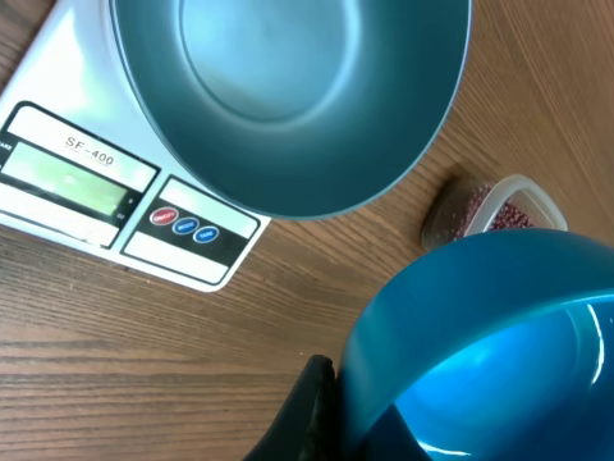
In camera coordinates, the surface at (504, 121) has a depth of 16.1 in.
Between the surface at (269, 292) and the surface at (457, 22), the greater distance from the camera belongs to the surface at (269, 292).
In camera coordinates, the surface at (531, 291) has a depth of 2.5 in.
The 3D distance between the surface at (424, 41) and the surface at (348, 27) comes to 1.8 in.
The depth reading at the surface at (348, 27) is 9.5 in.
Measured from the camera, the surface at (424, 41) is 8.8 in away.
